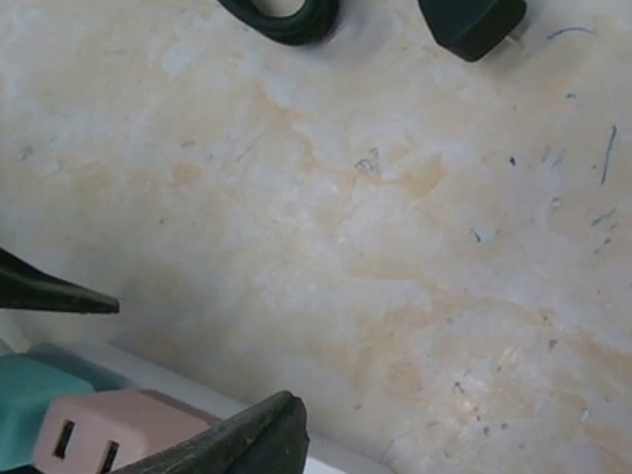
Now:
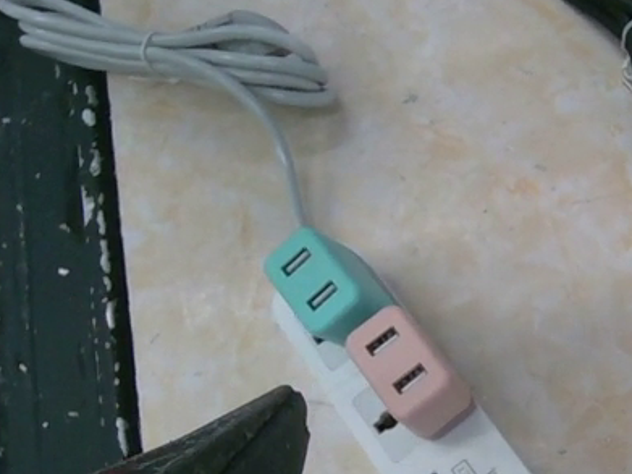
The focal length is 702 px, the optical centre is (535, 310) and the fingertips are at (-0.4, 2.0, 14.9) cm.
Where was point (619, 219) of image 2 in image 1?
[288, 148]
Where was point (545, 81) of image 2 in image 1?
[142, 50]
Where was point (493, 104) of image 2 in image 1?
[107, 106]
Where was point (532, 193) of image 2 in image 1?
[194, 175]
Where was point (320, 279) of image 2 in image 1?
out of view
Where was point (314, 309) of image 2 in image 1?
out of view
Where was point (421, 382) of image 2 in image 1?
[123, 456]
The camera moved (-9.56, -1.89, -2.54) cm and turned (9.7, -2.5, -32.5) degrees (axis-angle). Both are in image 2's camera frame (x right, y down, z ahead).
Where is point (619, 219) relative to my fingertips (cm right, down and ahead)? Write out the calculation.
Match in image 1: (288, 148)
Lens distortion: small
Corrected for the turn = (288, 148) rotated by (-9.7, 2.5, 32.5) degrees = (416, 172)
Shift in x = 416 - 619 = -203 px
Pixels from centre = 416 - 535 = -119 px
Depth = (focal length * move right - pixels from centre * move ahead) / shift = (702 * (-9.56) - (-119) * (-2.54)) / (-203) = (-6711.12 - 302.26) / (-203) = -7013.38 / (-203) = 34.5 cm
Right of the camera = (x - centre x) * depth / focal length = (619 - 535) * 34.5 / 702 = 4.1 cm
Down from the camera = (y - centre y) * depth / focal length = (219 - 310) * 34.5 / 702 = -4.5 cm
From the fingertips = (right, down, depth) - fingertips = (4.1, -4.5, 34.5) - (-0.4, 2.0, 14.9) = (4.5, -6.5, 19.6) cm
Would the fingertips close on that exact spot? no
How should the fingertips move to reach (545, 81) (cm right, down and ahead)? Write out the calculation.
Match in image 1: (142, 50)
Lens distortion: small
Corrected for the turn = (142, 50) rotated by (-9.7, 2.5, 32.5) degrees = (356, 31)
Shift in x = 356 - 545 = -189 px
Pixels from centre = 356 - 535 = -179 px
Depth = (focal length * move right - pixels from centre * move ahead) / shift = (702 * (-9.56) - (-179) * (-2.54)) / (-189) = (-6711.12 - 454.66) / (-189) = -7165.78 / (-189) = 37.9 cm
Right of the camera = (x - centre x) * depth / focal length = (545 - 535) * 37.9 / 702 = 0.5 cm
Down from the camera = (y - centre y) * depth / focal length = (81 - 310) * 37.9 / 702 = -12.4 cm
From the fingertips = (right, down, depth) - fingertips = (0.5, -12.4, 37.9) - (-0.4, 2.0, 14.9) = (0.9, -14.4, 23.0) cm
Would the fingertips close on that exact spot? no
